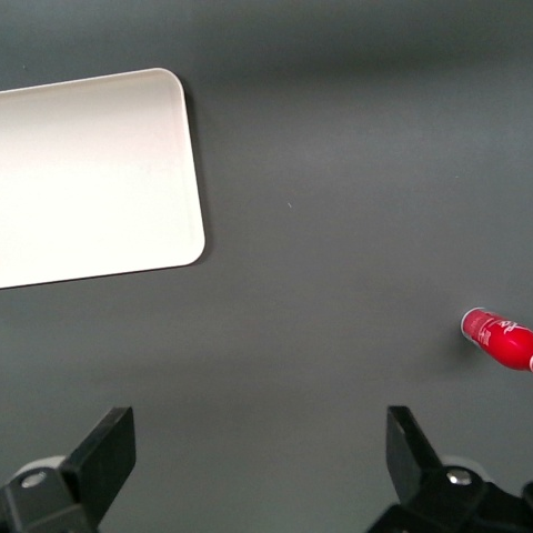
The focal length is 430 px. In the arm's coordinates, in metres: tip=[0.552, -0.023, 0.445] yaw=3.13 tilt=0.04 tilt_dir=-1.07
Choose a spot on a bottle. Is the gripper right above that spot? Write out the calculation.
Bottle: pixel (513, 349)
Spot straight below the gripper: (284, 276)
Error right in the picture ≈ 0.253 m
Error up in the picture ≈ -0.071 m
Picture right, in the arm's axes = (cos(yaw), sin(yaw)) = (cos(3.13), sin(3.13)) = (-1.000, 0.012)
Picture up, in the arm's axes = (-sin(yaw), cos(yaw)) = (-0.012, -1.000)
Move = error right × picture right + error up × picture up = 0.253 × (-1.000, 0.012) + (-0.071) × (-0.012, -1.000) = (-0.252, 0.074) m
Target = tip + move = (0.552, -0.023) + (-0.252, 0.074) = (0.300, 0.051) m
Distance to move = √((-0.252)² + 0.074²) = 0.263 m
Lined up (within 0.02 m)? 0.263 ≥ 0.02, so no
